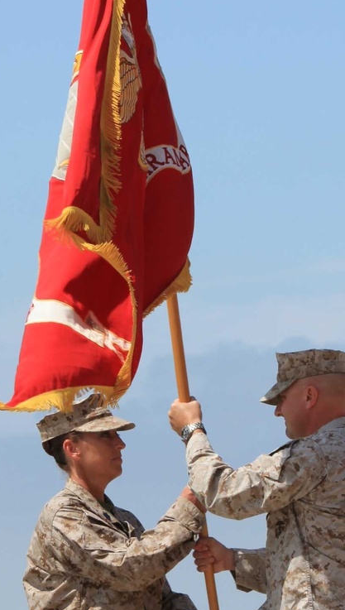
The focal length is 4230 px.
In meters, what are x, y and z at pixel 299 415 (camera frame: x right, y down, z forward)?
(0.45, 0.39, 15.05)

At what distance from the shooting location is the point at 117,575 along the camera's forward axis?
1510 centimetres

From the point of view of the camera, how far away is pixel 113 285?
17.3 metres

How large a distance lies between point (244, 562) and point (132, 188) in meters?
2.41

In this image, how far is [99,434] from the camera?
624 inches

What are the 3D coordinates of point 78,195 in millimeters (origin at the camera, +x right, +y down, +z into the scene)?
(-378, -438, 16947)

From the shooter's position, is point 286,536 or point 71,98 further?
point 71,98

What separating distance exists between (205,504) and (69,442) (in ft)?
4.30

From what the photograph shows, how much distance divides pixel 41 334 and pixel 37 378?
340mm

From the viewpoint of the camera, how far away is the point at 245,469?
14639 millimetres

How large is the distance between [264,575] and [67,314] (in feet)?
7.31

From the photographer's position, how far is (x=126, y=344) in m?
17.0

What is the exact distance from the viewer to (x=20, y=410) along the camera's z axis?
16.6m

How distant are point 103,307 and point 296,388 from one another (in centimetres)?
231

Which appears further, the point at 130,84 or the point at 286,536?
the point at 130,84

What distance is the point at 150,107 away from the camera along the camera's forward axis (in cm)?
1785

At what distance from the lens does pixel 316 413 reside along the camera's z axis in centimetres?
1502

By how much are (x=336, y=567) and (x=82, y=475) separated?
63.5 inches

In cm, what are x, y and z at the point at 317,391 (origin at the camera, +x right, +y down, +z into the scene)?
(51, 31, 1502)

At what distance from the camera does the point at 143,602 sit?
15.5m
